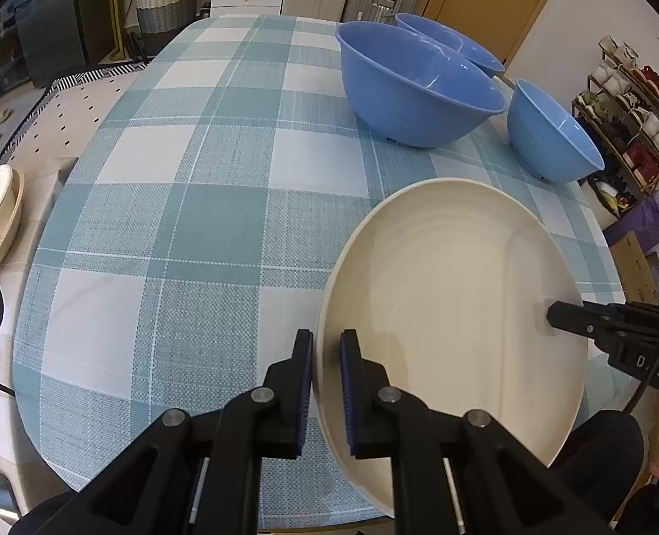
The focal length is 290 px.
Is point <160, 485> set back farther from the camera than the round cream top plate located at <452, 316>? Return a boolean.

False

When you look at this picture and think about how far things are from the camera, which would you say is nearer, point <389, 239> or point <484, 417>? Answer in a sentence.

Looking at point <389, 239> and point <484, 417>, the camera sits closer to point <484, 417>.

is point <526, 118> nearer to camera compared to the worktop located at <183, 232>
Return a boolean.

False

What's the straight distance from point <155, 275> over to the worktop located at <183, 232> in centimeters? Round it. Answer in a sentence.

The Euclidean distance from point <155, 275> to the worktop located at <183, 232> measures 4 cm.

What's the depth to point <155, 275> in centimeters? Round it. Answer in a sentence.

The camera is separated from point <155, 275> by 18 cm.

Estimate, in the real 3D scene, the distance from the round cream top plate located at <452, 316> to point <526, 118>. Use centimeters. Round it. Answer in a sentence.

The distance from the round cream top plate located at <452, 316> to point <526, 118> is 32 cm.

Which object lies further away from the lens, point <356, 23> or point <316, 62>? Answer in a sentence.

Between point <356, 23> and point <316, 62>, the object deeper in the scene is point <316, 62>.

